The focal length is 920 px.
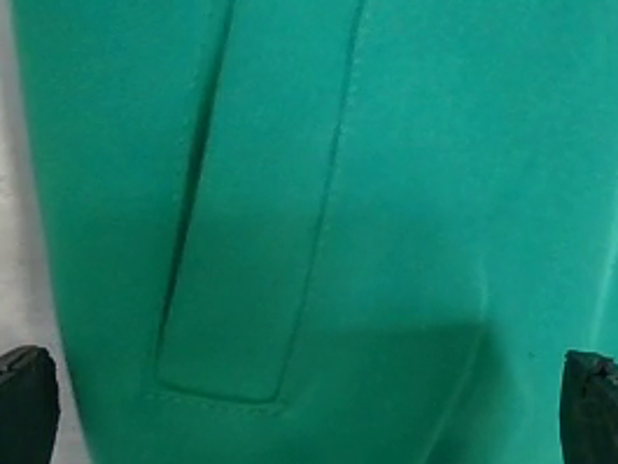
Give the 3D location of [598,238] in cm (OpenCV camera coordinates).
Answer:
(5.4, 0.1, 16.9)

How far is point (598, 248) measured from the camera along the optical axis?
170mm

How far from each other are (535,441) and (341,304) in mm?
51

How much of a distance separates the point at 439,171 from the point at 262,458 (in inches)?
2.25

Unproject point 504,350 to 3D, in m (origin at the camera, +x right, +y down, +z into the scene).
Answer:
(0.036, 0.022, 0.166)

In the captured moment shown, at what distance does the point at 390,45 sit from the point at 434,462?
3.03 inches

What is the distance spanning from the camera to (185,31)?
0.13 meters

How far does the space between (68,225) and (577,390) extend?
3.15 inches

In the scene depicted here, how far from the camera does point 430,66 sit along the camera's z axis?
14.8 centimetres

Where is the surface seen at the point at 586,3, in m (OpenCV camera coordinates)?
(0.048, -0.039, 0.158)

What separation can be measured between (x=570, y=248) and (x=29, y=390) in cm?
9.7

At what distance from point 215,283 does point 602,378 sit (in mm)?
61

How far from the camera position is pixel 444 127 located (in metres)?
0.15

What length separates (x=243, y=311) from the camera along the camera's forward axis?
0.491ft

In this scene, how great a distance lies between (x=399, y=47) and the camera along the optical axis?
0.14m

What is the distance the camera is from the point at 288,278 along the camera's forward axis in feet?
0.49

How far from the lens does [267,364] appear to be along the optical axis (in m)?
0.15

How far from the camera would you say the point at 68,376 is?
0.520 feet
